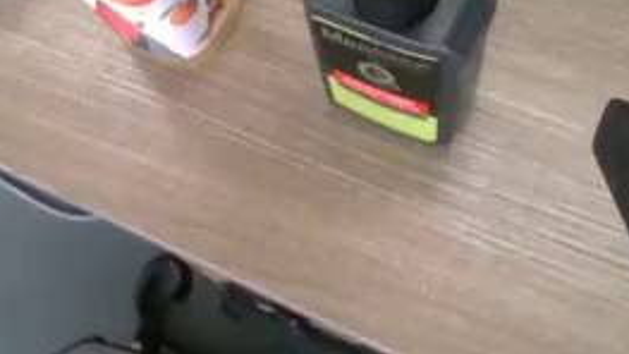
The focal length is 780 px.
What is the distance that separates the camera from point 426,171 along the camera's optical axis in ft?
1.216

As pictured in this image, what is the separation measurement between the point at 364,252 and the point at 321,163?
0.047 metres

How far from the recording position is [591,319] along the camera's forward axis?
0.346m

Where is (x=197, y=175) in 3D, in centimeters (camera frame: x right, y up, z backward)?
(-5.7, 0.1, -38.1)

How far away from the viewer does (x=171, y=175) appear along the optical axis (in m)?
0.382

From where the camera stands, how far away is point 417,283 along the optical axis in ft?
1.168

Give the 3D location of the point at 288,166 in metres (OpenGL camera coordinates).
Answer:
(-0.013, 0.005, -0.378)

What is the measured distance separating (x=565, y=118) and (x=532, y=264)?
0.070m

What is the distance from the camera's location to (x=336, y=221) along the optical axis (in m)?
0.368

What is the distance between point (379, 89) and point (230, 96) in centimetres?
9.1

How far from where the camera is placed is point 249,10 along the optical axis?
403mm

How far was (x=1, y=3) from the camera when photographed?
16.57 inches

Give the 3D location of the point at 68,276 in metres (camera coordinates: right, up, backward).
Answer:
(-0.356, -0.144, -1.109)

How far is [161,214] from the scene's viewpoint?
1.237ft

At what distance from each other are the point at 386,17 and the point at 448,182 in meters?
0.114

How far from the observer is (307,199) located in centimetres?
37.2

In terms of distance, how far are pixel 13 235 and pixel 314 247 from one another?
899mm

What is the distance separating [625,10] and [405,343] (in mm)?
188
